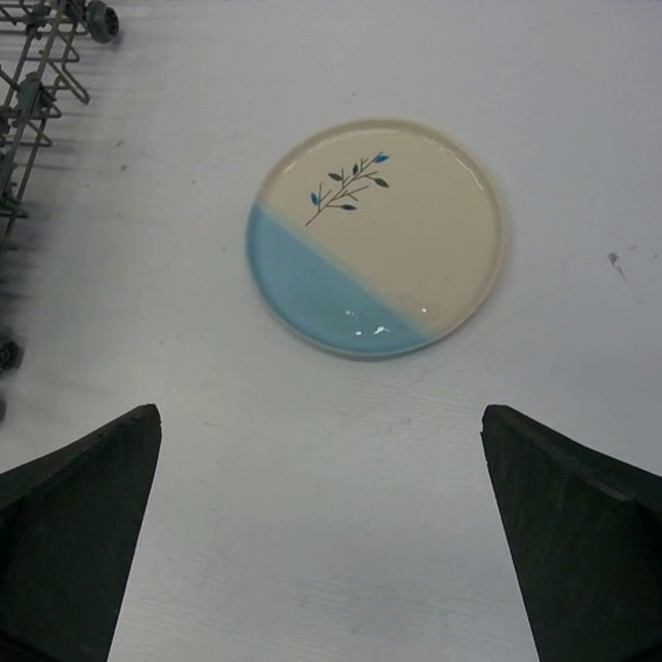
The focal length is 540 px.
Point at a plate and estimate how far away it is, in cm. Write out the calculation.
Pixel: (378, 228)
Endpoints: (288, 325), (463, 151)
Apparent span = √((463 − 288)² + (325 − 151)²) = 247 px
Actual span ≈ 20.3 cm
Distance from the camera = focal length × actual span ÷ apparent span = 540 × 20.3 ÷ 247 = 44.4 cm
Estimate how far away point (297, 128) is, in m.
0.481
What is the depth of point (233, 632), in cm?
37.9
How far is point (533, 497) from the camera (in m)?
0.114
